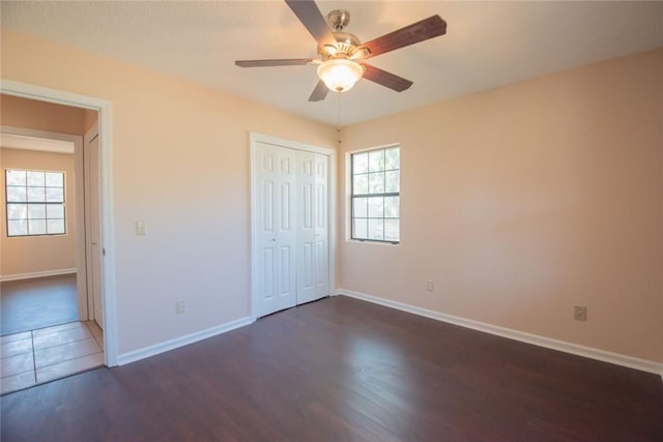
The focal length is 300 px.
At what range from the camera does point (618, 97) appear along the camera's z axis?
241cm

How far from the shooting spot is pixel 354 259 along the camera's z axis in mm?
4320

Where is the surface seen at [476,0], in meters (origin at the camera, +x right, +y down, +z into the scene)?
(0.84, -1.29, 1.76)

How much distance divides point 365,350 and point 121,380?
1939 mm

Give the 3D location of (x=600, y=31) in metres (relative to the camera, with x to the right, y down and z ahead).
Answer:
(1.83, -1.29, 2.05)

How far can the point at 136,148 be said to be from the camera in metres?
2.57

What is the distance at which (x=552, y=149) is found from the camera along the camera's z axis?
271 centimetres

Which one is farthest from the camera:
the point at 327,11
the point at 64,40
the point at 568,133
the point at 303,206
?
the point at 303,206

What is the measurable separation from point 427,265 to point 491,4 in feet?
8.32

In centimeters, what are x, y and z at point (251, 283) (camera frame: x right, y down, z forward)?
(-91, 71, 342)

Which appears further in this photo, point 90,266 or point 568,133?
point 90,266

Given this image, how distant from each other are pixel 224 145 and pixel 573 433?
3513mm

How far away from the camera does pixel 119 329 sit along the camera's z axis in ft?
8.20

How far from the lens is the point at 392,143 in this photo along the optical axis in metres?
3.85

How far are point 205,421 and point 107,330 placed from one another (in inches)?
50.1

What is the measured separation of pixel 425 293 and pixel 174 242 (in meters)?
2.77

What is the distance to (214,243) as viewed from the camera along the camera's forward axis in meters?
3.12

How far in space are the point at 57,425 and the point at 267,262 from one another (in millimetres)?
2170

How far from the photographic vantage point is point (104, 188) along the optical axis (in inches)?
95.9

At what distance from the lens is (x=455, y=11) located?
72.7 inches

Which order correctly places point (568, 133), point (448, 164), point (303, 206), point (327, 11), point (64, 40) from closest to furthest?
point (327, 11)
point (64, 40)
point (568, 133)
point (448, 164)
point (303, 206)

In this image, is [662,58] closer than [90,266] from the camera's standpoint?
Yes

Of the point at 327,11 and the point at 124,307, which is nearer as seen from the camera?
the point at 327,11
